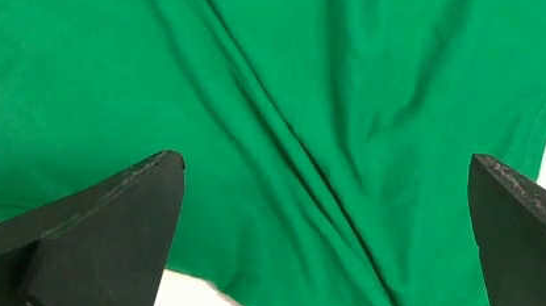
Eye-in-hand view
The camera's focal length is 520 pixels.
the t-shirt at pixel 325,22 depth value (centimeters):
31.6
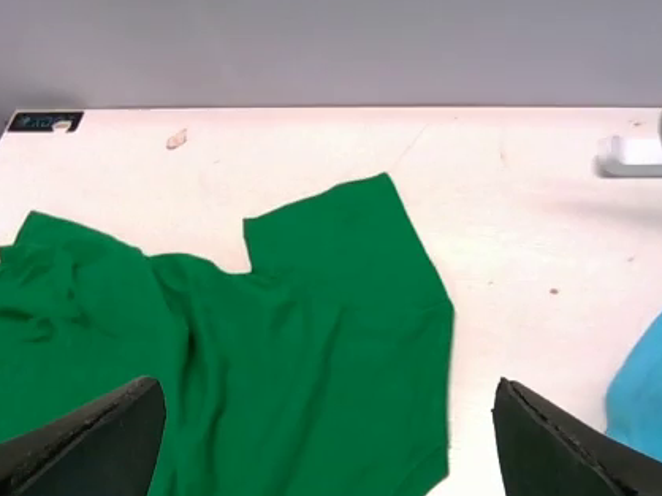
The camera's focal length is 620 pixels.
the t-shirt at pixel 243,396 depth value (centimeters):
56.4
